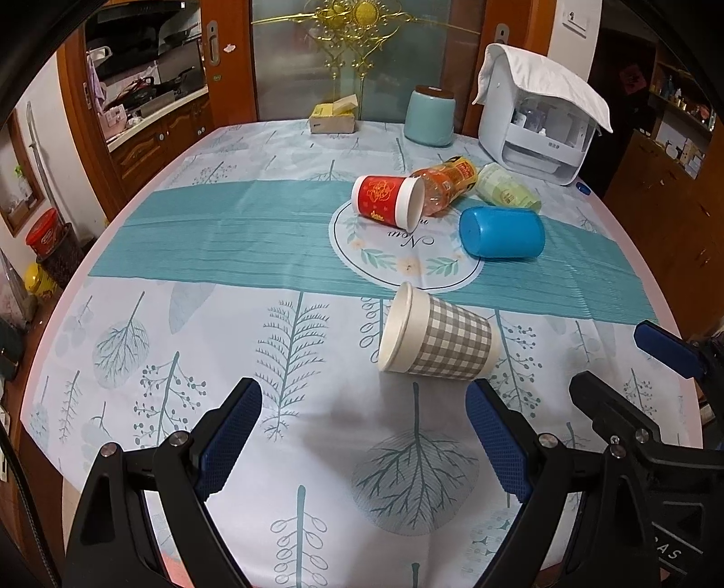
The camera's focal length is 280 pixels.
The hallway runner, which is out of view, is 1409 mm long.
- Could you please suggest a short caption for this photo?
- Gripper reaching over a cluttered dining table
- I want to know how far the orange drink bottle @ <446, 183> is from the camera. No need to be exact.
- about 32cm
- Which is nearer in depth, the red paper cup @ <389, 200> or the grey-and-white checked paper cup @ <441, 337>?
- the grey-and-white checked paper cup
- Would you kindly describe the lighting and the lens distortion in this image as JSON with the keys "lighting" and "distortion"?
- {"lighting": "bright indoor", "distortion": "wide-angle, curved edges"}
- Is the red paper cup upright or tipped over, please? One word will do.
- Tipped
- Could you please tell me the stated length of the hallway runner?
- 1409 mm
